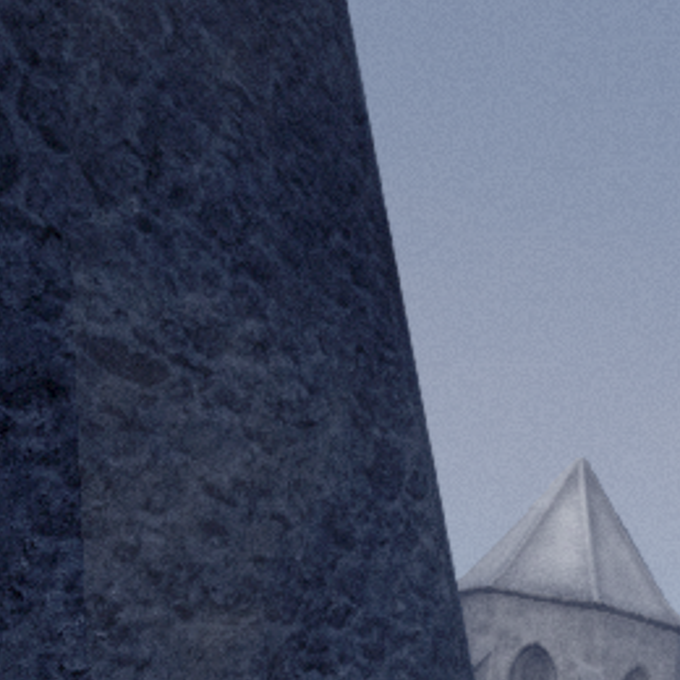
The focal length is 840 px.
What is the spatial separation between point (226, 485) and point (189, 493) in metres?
0.25

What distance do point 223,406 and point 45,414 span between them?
1003 millimetres

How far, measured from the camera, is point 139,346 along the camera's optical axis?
348 centimetres

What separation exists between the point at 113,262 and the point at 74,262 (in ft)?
0.65

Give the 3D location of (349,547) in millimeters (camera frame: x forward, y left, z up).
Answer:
(4881, -52, -1183)

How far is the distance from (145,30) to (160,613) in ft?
8.08

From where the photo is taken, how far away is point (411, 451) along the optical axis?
5565 mm

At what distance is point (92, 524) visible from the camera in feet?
10.7

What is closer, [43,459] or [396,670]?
[43,459]

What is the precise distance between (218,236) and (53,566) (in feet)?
5.25

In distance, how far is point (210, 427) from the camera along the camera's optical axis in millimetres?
3857

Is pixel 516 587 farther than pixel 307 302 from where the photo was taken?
Yes

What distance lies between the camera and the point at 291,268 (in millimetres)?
4405

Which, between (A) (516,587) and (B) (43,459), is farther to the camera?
(A) (516,587)

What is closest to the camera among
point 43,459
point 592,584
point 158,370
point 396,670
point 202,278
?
point 43,459

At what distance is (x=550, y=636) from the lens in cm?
2184

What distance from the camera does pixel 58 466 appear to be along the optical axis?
3.14 m

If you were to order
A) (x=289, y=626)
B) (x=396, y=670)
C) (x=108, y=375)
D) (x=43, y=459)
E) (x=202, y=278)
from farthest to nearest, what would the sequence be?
1. (x=396, y=670)
2. (x=289, y=626)
3. (x=202, y=278)
4. (x=108, y=375)
5. (x=43, y=459)

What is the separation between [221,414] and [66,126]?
1471mm

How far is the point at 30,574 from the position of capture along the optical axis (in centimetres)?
303

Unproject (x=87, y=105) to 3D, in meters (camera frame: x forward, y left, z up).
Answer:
(3.23, 0.99, 0.92)

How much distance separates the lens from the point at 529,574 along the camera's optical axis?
23.0 metres

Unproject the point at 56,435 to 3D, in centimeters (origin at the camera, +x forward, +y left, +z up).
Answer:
(312, 105, -35)
